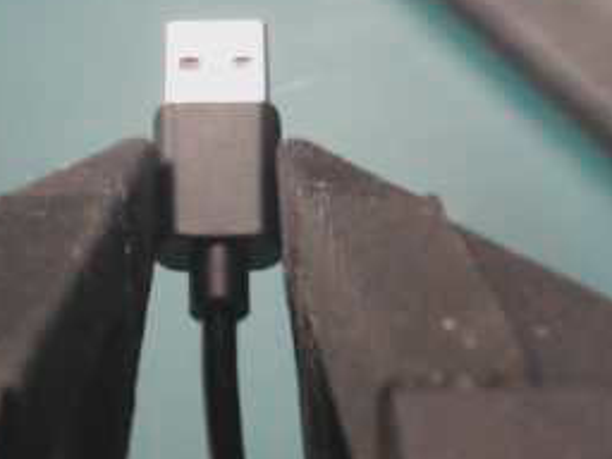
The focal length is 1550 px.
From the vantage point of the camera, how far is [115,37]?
286 millimetres

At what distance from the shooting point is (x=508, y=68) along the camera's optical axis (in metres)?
0.28

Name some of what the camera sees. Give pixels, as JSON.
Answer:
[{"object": "USB cable", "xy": [218, 147]}]

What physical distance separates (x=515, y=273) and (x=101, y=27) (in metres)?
0.19

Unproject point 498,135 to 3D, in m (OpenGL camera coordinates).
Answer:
(0.033, 0.016, -0.269)

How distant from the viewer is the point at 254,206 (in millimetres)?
164

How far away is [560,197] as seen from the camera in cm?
26.0

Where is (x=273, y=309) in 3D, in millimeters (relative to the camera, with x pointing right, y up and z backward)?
(-5, -13, -247)

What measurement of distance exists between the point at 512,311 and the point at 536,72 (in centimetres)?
17.7

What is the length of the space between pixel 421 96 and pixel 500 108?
0.55 inches

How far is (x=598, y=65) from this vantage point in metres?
0.27

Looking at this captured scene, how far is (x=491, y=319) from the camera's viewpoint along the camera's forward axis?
9.9 cm

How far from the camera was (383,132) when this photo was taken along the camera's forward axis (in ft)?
0.89

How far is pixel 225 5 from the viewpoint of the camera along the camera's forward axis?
0.29 meters

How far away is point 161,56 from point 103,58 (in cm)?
1.1
